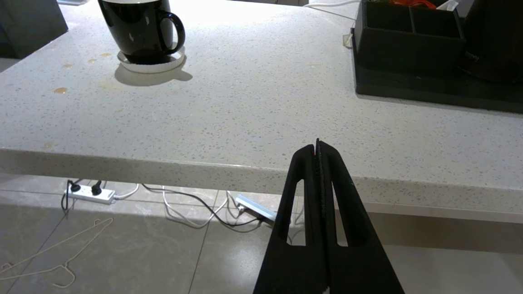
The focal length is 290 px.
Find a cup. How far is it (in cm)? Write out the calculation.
Pixel: (136, 29)
Endpoints: (110, 32), (184, 32)
Apparent size = 184 - 110 = 74 px
Actual size ≈ 9.9 cm
Distance = focal length * actual size / apparent size = 290 * 9.9 / 74 = 38.8 cm
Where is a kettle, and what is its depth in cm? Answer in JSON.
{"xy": [504, 41], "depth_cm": 45.2}
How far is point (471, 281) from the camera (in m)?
0.639
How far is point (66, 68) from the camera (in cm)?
40.4
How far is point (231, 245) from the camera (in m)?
1.189
